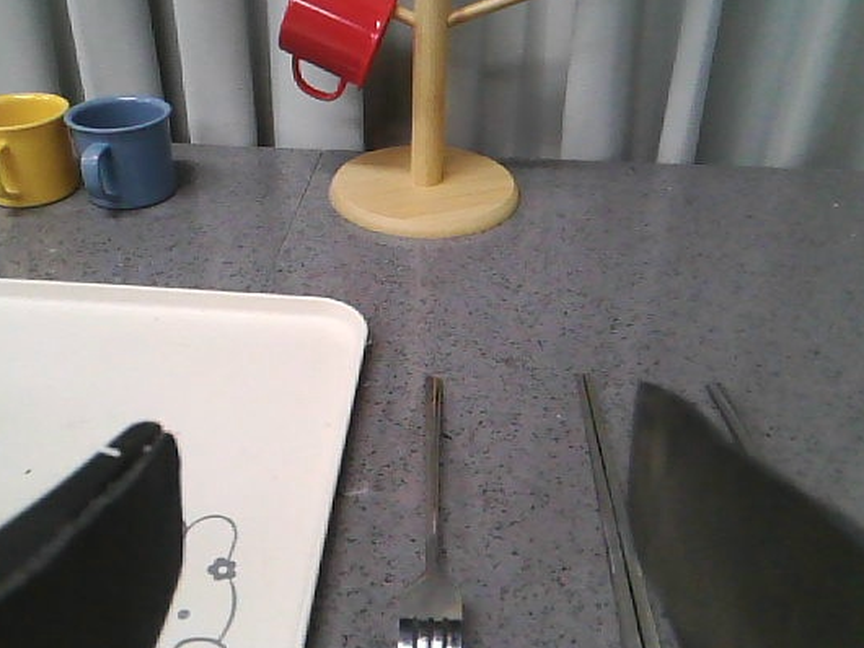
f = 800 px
fingertips to the fork @ (429, 606) under 46 cm? Format: JSON

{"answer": true}

fingertips to the tray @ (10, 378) under 30 cm? Format: JSON

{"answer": false}

